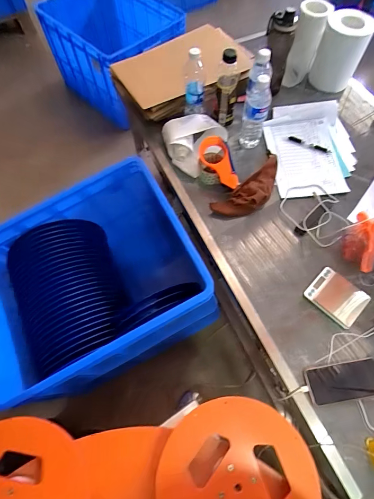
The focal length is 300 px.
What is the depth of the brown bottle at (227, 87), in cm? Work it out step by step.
Opposite edges: (232, 47), (221, 125)
Actual size parallel to the image plane ≈ 23.0 cm
Size in pixels = sqrt((232 - 221)^2 + (125 - 47)^2) = 79 px
Distance = focal length * actual size / size in pixels = 300 * 23.0 / 79 = 87.3 cm
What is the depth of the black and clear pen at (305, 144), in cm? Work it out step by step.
Opposite edges: (287, 137), (328, 152)
Actual size parallel to the image plane ≈ 13.6 cm
Size in pixels = sqrt((328 - 287)^2 + (152 - 137)^2) = 44 px
Distance = focal length * actual size / size in pixels = 300 * 13.6 / 44 = 92.7 cm
